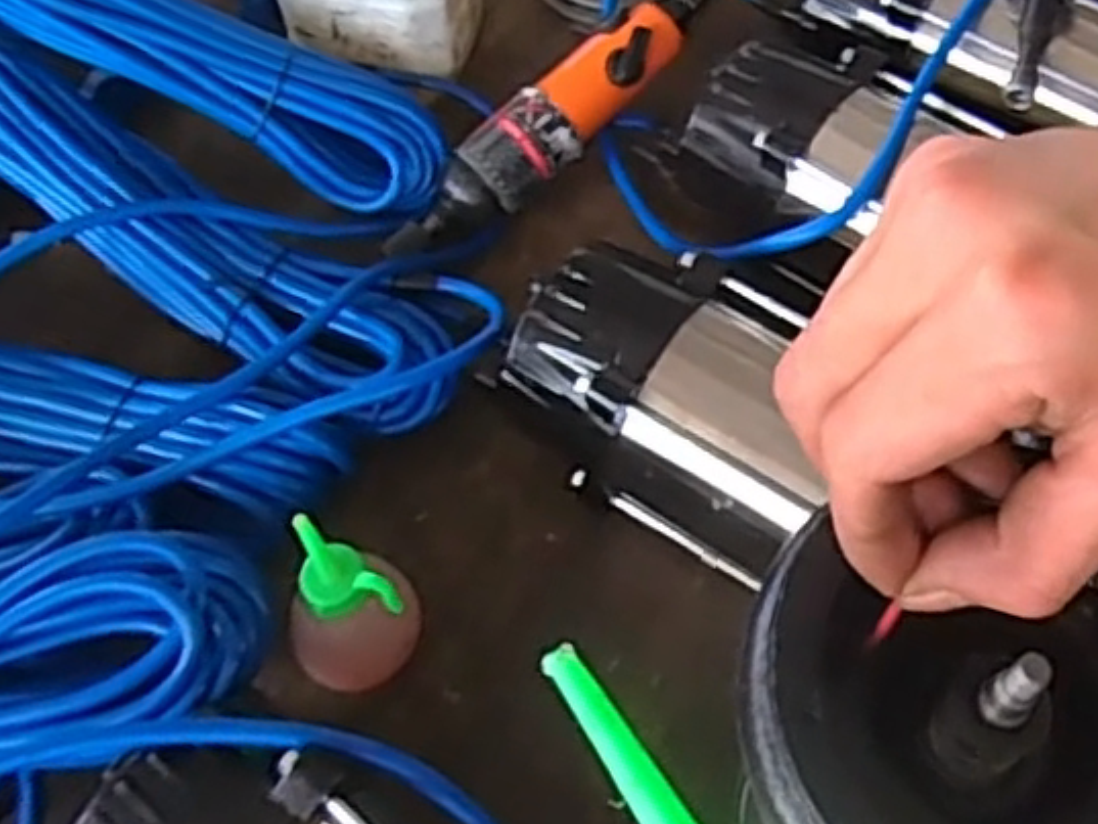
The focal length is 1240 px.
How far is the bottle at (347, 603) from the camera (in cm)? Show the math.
Edges: (315, 522), (315, 684)
True size ~ 6.0 cm
Size in pixels = 684 - 522 = 162 px
Distance = focal length * true size / size in pixels = 1240 * 6.0 / 162 = 45.9 cm
